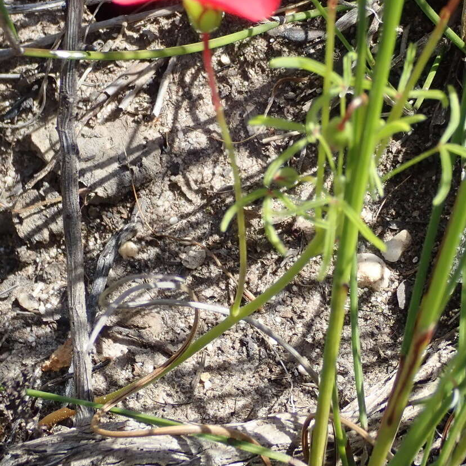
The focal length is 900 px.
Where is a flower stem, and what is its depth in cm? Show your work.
Location: (232, 162)
Endpoints: (206, 32), (236, 312)
Apparent size = sqrt((236 - 206)^2 + (312 - 32)^2) = 282 px
Physical size ≈ 2.9 cm
Depth = focal length * physical size / apparent size = 900 * 2.9 / 282 = 9.3 cm
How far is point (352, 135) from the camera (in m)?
0.09
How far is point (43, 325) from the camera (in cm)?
14.6
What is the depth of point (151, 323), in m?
0.14
